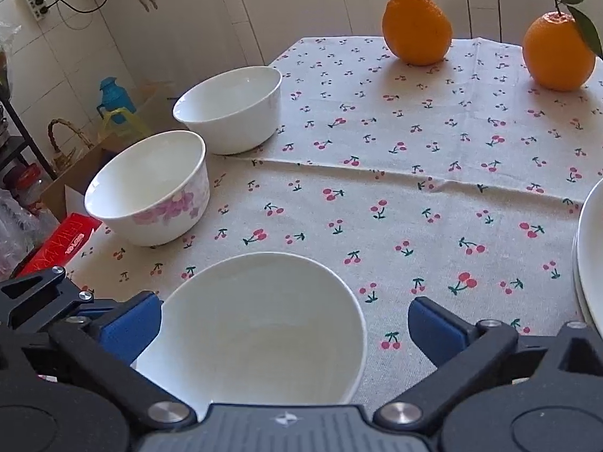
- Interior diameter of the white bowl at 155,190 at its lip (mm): 104
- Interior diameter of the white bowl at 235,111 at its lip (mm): 104
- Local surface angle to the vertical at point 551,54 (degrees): 10
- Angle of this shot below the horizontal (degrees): 44
